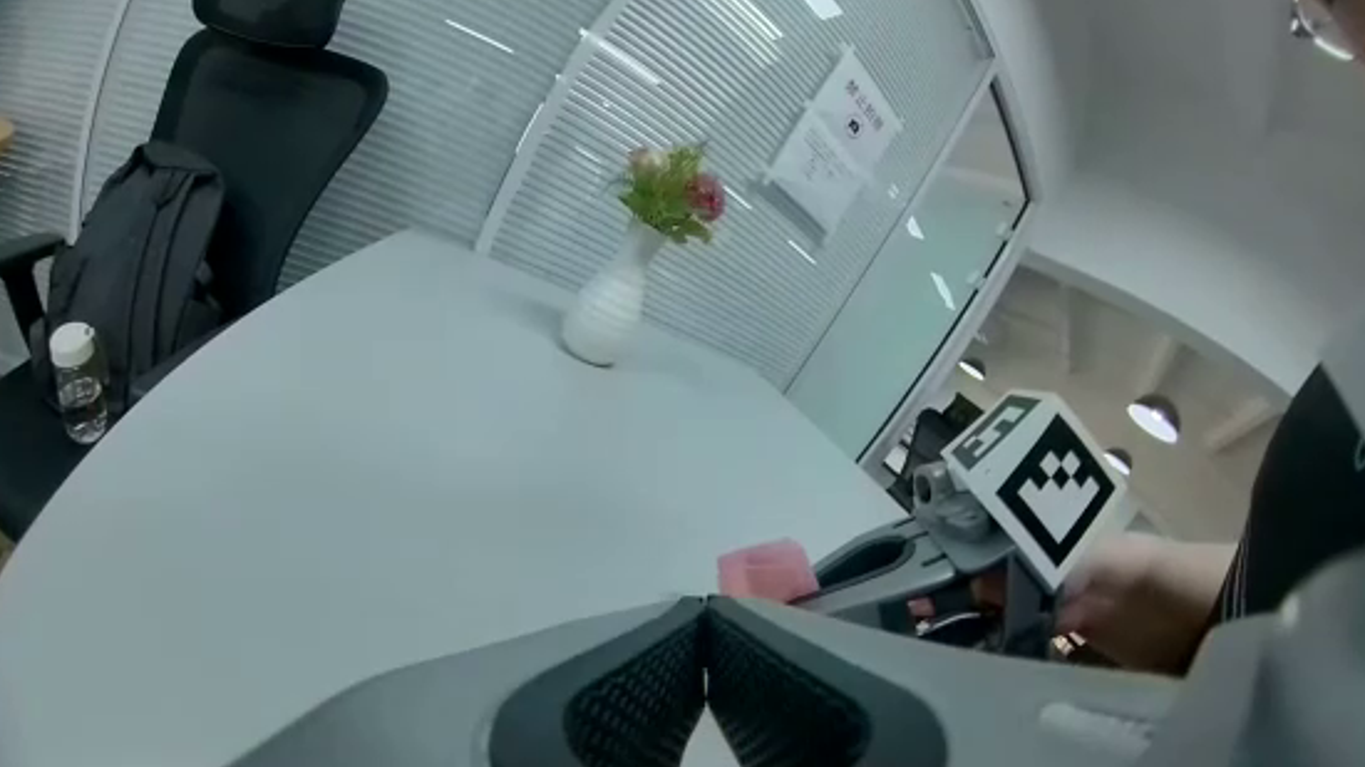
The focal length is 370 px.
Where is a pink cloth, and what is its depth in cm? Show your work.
Location: (768, 574)
Opposite edges: (718, 570), (812, 570)
Size in pixels = 812 - 718 = 94 px
Real size ≈ 5.4 cm
Distance from the camera = focal length × real size / size in pixels = 370 × 5.4 / 94 = 21.3 cm
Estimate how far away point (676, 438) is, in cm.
45.0
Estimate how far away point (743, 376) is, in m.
1.026
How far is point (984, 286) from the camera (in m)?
1.762
